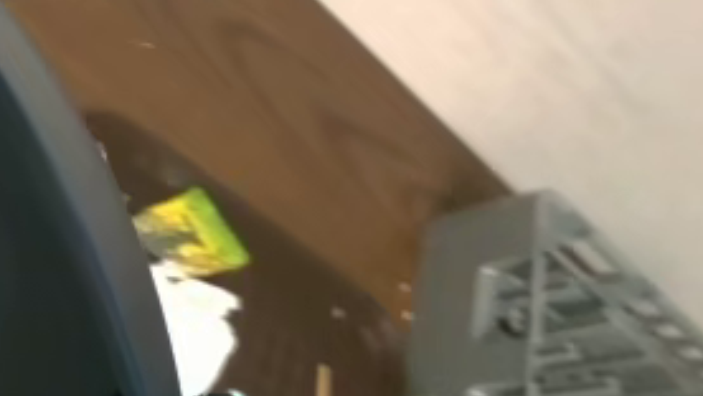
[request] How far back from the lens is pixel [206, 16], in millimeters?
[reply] 572 millimeters.
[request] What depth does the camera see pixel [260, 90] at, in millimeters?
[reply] 592 millimeters.
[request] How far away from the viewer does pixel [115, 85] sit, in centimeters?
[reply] 49.1 centimeters.
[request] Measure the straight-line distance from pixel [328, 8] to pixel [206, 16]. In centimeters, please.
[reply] 14.2 centimeters.
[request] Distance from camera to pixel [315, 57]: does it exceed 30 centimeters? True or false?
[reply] True.
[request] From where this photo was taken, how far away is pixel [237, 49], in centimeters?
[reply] 58.6 centimeters.
